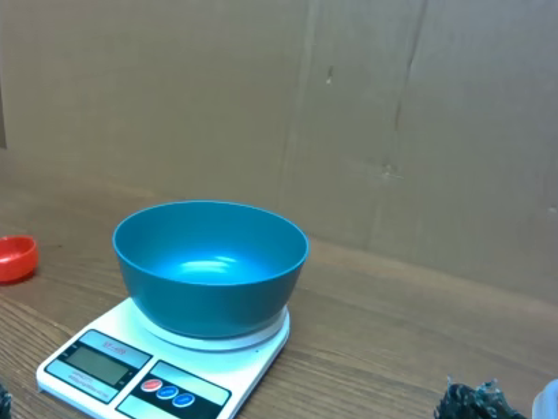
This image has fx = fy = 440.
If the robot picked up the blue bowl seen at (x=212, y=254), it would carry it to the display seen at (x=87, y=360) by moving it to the left in the frame.
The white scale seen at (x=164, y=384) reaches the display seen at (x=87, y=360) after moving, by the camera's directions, 6.3 centimetres to the left, 1.3 centimetres up and 1.8 centimetres forward.
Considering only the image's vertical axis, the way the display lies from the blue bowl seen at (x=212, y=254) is down.
